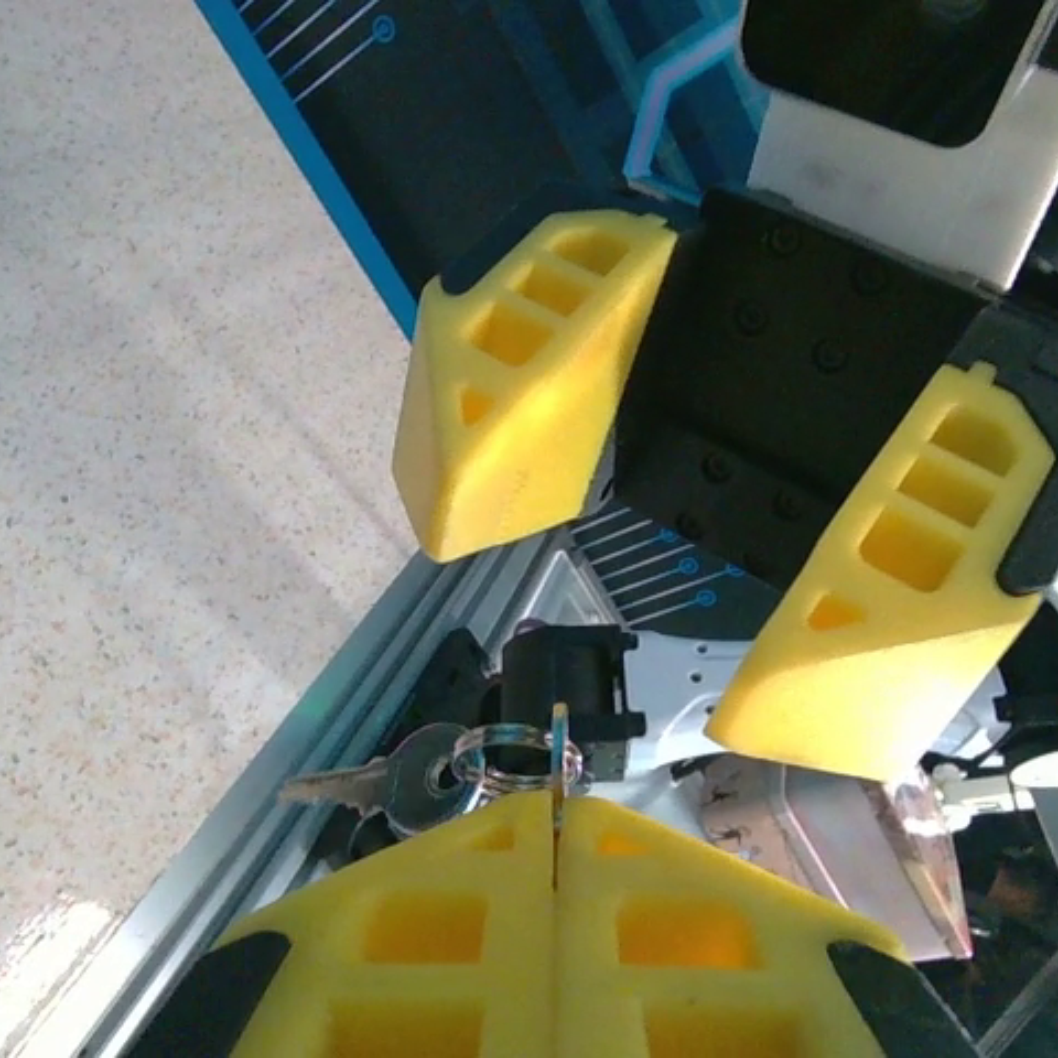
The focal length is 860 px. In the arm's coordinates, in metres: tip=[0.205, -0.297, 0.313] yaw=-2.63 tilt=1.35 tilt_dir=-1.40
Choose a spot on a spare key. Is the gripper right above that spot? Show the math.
Spare key: pixel (369, 781)
Where the gripper would land: left of the picture
Error right in the picture ≈ 0.226 m
Error up in the picture ≈ 0.157 m
Picture right, in the arm's axes = (cos(yaw), sin(yaw)) = (cos(-2.63), sin(-2.63)) = (-0.872, -0.490)
Picture up, in the arm's axes = (-sin(yaw), cos(yaw)) = (0.490, -0.872)
Move = error right · picture right + error up · picture up = 0.226 · (-0.872, -0.490) + 0.157 · (0.490, -0.872) = (-0.120, -0.248) m
New position = tip + move = (0.205, -0.297) + (-0.120, -0.248) = (0.085, -0.545) m
Length of the move = √((-0.120)² + (-0.248)²) = 0.276 m
Lined up (within 0.02 m)? 0.276 ≥ 0.02, so no
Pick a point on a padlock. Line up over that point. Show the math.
Padlock: pixel (574, 668)
Where the gripper would land: left of the picture
Error right in the picture ≈ 0.249 m
Error up in the picture ≈ 0.198 m
Picture right, in the arm's axes = (cos(yaw), sin(yaw)) = (cos(-2.63), sin(-2.63)) = (-0.872, -0.490)
Picture up, in the arm's axes = (-sin(yaw), cos(yaw)) = (0.490, -0.872)
Move = error right · picture right + error up · picture up = 0.249 · (-0.872, -0.490) + 0.198 · (0.490, -0.872) = (-0.120, -0.295) m
New position = tip + move = (0.205, -0.297) + (-0.120, -0.295) = (0.085, -0.592) m
Length of the move = √((-0.120)² + (-0.295)²) = 0.318 m
Lined up already (within 0.02 m)? 0.318 ≥ 0.02, so no
